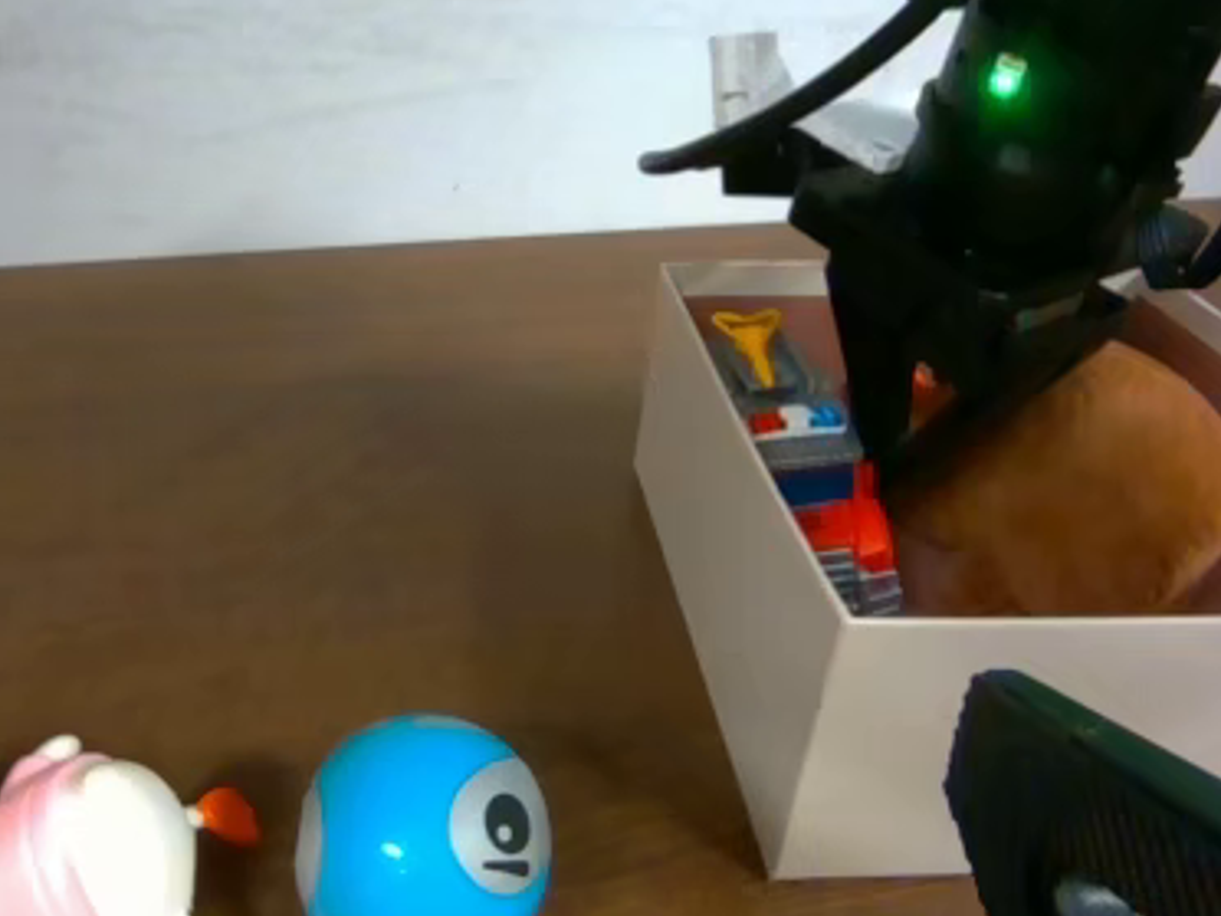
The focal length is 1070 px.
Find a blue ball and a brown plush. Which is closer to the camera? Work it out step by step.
Blue ball: pixel (428, 845), depth ~ 22.4 cm
Brown plush: pixel (1091, 507), depth ~ 31.9 cm
Comparison: 22.4 < 31.9
Closer to the camera: blue ball
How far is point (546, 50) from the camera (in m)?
0.603
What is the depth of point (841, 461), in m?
0.322
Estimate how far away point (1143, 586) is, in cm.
30.2
